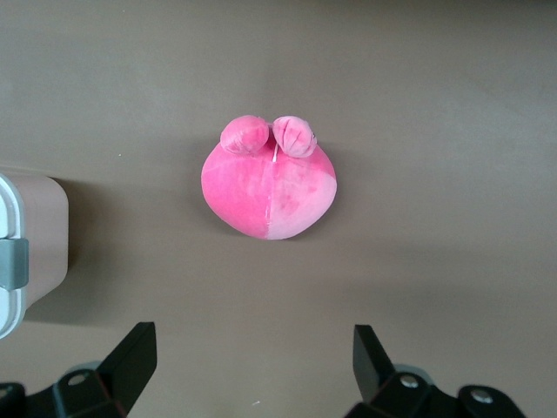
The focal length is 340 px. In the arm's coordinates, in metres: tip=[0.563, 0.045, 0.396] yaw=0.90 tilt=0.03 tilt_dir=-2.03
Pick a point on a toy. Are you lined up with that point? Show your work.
Toy: at (270, 178)
Going straight down, the gripper lands at: (277, 228)
Gap right in the image: about -0.006 m
Gap up in the image: about 0.067 m
Image right, in the arm's axes = (cos(yaw), sin(yaw)) = (cos(0.90), sin(0.90)) = (0.622, 0.783)
Image up, in the arm's axes = (-sin(yaw), cos(yaw)) = (-0.783, 0.622)
Move = gap right * image right + gap up * image up = -0.006 * (0.622, 0.783) + 0.067 * (-0.783, 0.622) = (-0.056, 0.037) m
New position = tip + move = (0.563, 0.045) + (-0.056, 0.037) = (0.507, 0.082) m
Distance to move = sqrt((-0.056)^2 + 0.037^2) = 0.067 m
Lined up (within 0.02 m)? 0.067 >= 0.02, so no
